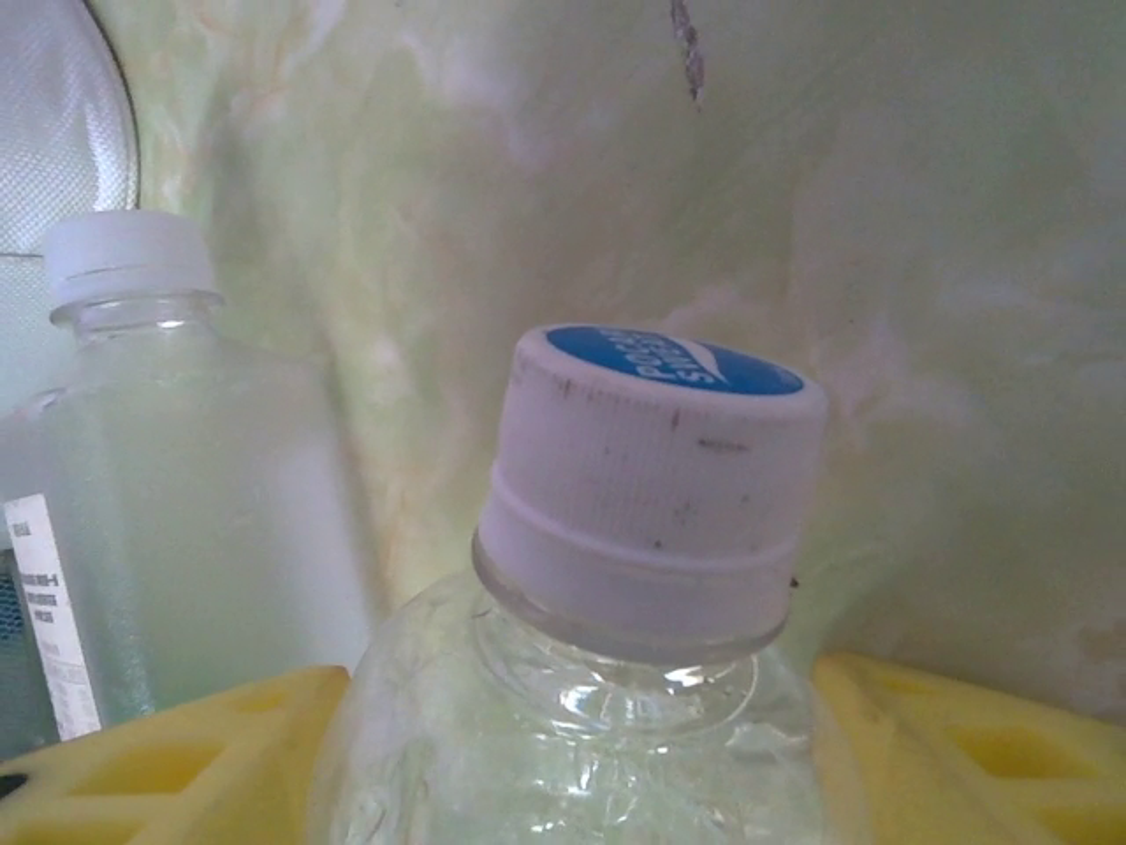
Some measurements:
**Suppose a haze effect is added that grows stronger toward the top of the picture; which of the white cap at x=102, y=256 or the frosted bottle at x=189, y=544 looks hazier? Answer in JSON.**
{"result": "the white cap"}

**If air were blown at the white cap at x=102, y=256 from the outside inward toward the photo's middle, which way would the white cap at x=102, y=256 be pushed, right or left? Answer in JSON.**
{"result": "right"}

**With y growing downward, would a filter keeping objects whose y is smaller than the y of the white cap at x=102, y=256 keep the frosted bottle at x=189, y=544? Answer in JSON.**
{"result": "no"}

